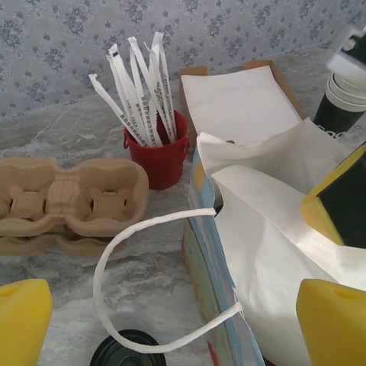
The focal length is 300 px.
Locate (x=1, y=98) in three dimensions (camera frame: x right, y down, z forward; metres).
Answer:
(-0.375, -0.176, 0.598)

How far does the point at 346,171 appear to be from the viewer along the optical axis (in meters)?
0.17

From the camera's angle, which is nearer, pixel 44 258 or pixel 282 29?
pixel 44 258

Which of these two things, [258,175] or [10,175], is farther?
[10,175]

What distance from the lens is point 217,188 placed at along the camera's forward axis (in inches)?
10.44

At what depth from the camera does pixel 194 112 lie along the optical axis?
0.59 m

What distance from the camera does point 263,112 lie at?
1.935ft

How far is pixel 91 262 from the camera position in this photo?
46.2cm

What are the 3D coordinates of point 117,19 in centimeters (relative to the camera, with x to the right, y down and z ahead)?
(-12.5, -31.3, 56.4)

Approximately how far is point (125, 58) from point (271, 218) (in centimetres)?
52.9

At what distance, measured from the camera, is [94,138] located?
0.60m

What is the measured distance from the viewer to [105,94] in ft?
1.40

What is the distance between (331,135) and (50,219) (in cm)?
52.8

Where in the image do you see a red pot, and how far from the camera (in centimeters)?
[159, 156], 46.0 centimeters

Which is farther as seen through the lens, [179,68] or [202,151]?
[179,68]

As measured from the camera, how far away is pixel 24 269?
451 mm

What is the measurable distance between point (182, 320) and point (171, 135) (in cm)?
28.4

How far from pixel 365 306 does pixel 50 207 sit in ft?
1.18
